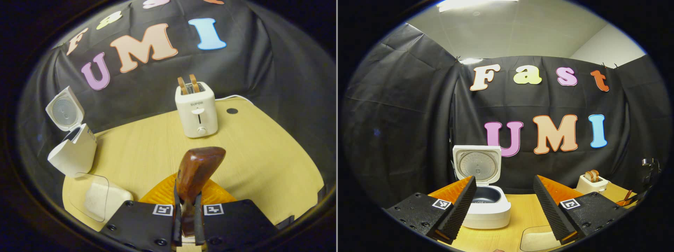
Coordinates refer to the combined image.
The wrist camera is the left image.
- pixel (275, 89) camera distance: 44.5 cm
- the table located at (261, 157) depth from viewpoint: 23.2 cm
- estimated depth of pixel (115, 136): 59.3 cm
- viewer distance to pixel (147, 97): 67.9 cm
- estimated depth of the wooden spoon located at (196, 171): 7.1 cm
- pixel (244, 164) to the white toaster located at (197, 111) straight line: 22.3 cm
